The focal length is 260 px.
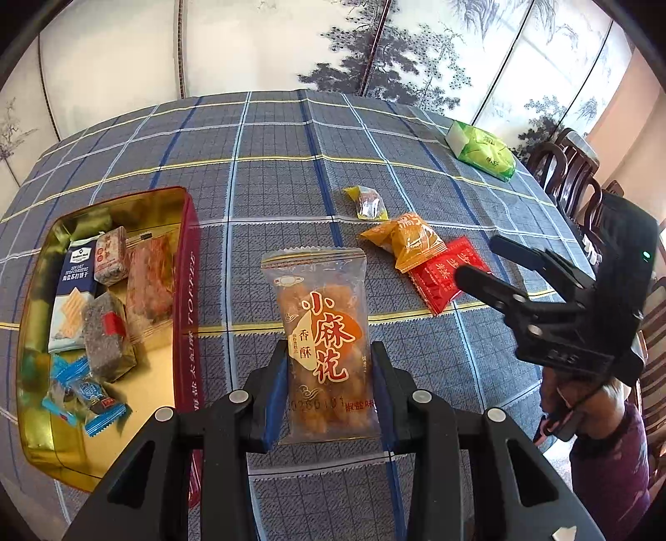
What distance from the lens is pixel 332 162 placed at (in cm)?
30.8

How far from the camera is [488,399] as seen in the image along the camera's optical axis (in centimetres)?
18.9

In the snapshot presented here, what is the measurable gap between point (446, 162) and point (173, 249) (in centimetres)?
42.6

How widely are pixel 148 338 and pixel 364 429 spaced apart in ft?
0.570

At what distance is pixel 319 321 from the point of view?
0.117 m

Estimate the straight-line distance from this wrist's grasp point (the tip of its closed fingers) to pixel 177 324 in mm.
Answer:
92

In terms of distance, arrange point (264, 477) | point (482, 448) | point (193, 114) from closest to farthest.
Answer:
point (482, 448), point (264, 477), point (193, 114)

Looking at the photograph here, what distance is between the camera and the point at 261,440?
0.065 meters

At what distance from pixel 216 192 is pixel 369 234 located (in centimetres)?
17.2

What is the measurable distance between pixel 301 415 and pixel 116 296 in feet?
0.646

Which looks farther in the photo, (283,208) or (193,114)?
(193,114)

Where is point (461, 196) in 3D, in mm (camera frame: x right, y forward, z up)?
(194, 331, 129)

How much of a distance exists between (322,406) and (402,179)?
308 mm

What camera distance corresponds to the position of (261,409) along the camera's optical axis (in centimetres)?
7.6

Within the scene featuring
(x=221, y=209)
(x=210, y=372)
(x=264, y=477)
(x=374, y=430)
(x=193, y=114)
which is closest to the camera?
(x=374, y=430)

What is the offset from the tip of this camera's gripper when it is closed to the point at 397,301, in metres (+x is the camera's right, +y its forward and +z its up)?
(0.059, 0.092, 0.018)

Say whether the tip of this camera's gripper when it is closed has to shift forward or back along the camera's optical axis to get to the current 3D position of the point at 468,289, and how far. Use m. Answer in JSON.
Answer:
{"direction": "forward", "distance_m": 0.021}

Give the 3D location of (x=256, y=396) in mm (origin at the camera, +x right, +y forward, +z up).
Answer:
(-27, 82, -40)

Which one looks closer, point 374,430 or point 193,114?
point 374,430

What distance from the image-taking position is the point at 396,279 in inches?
9.23

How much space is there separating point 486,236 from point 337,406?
308mm

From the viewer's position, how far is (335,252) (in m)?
0.129

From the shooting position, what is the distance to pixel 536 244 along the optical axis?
33.1 cm

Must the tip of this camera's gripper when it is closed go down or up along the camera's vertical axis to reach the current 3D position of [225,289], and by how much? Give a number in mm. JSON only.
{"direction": "up", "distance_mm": 30}

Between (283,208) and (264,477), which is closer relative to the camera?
(264,477)

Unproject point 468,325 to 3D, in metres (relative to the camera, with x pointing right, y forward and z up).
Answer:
(0.135, 0.225, -0.042)
